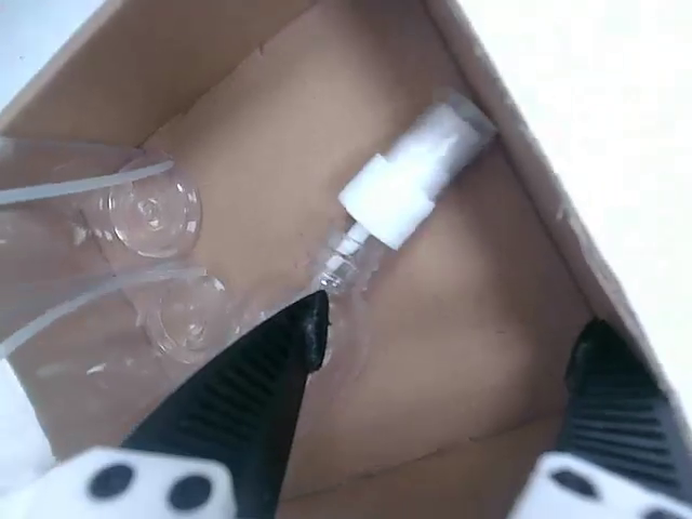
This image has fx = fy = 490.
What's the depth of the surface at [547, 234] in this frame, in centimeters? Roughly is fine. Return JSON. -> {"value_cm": 15}
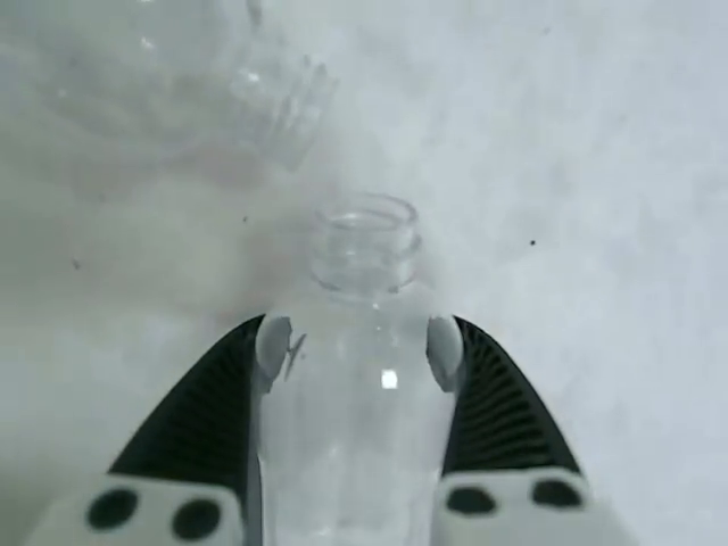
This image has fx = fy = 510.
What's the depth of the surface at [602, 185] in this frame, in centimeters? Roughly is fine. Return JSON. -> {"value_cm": 12}
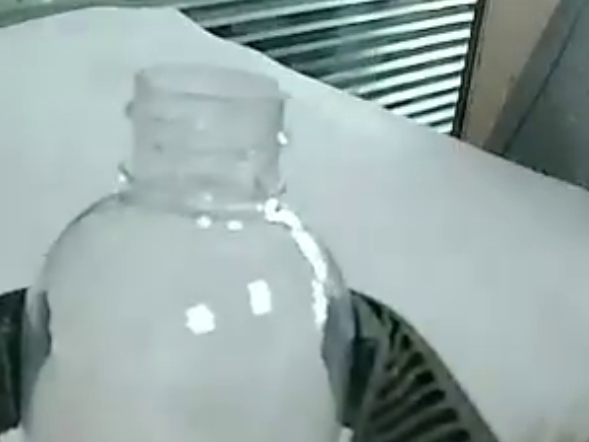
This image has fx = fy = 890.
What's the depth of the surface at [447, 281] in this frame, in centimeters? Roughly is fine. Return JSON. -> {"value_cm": 44}
